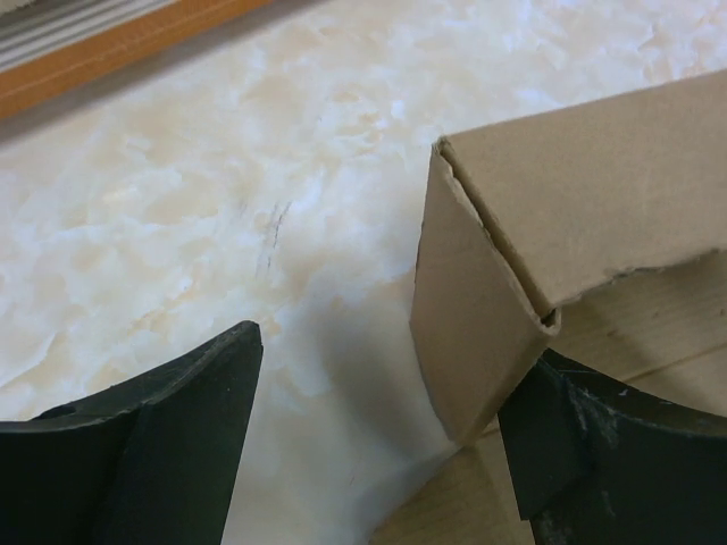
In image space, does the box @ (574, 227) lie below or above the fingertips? above
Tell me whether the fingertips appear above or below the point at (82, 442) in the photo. above
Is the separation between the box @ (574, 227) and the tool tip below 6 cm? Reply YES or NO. NO
